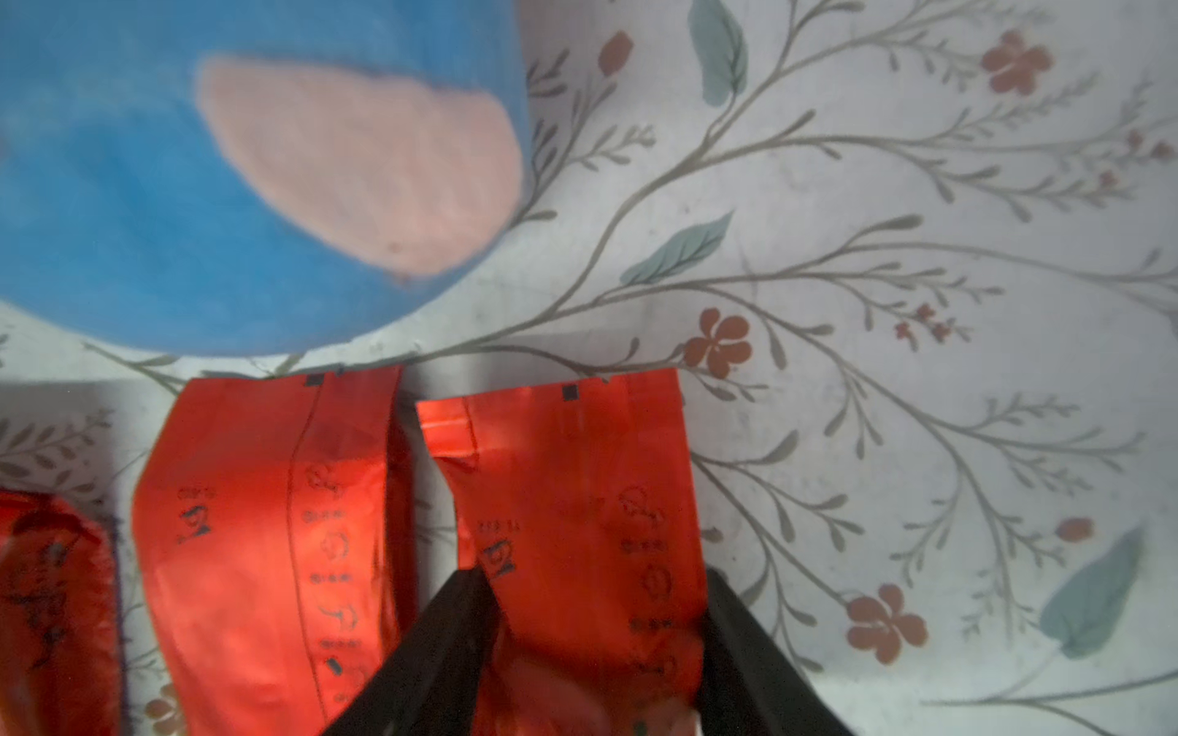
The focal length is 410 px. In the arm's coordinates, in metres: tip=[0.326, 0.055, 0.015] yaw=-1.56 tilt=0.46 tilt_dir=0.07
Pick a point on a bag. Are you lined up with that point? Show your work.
Bag: pixel (272, 522)
Spot straight below the gripper: (587, 580)
Gap right in the picture ≈ -0.067 m
Gap up in the picture ≈ 0.018 m
Picture right, in the arm's axes = (cos(yaw), sin(yaw)) = (cos(-1.56), sin(-1.56)) = (0.011, -1.000)
Picture up, in the arm's axes = (-sin(yaw), cos(yaw)) = (1.000, 0.011)
Move = gap right · picture right + gap up · picture up = -0.067 · (0.011, -1.000) + 0.018 · (1.000, 0.011) = (0.017, 0.067) m
Target = tip + move = (0.326, 0.055) + (0.017, 0.067) = (0.343, 0.122) m
Length of the move = √(0.017² + 0.067²) = 0.069 m
Lined up (within 0.02 m)? 0.069 ≥ 0.02, so no
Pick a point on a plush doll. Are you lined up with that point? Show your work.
Plush doll: pixel (264, 162)
Spot straight below the gripper: (587, 580)
Gap right in the picture ≈ -0.025 m
Gap up in the picture ≈ 0.066 m
Picture right, in the arm's axes = (cos(yaw), sin(yaw)) = (cos(-1.56), sin(-1.56)) = (0.011, -1.000)
Picture up, in the arm's axes = (-sin(yaw), cos(yaw)) = (1.000, 0.011)
Move = gap right · picture right + gap up · picture up = -0.025 · (0.011, -1.000) + 0.066 · (1.000, 0.011) = (0.066, 0.026) m
Target = tip + move = (0.326, 0.055) + (0.066, 0.026) = (0.392, 0.081) m
Length of the move = √(0.066² + 0.026²) = 0.071 m
Lined up (within 0.02 m)? 0.071 ≥ 0.02, so no
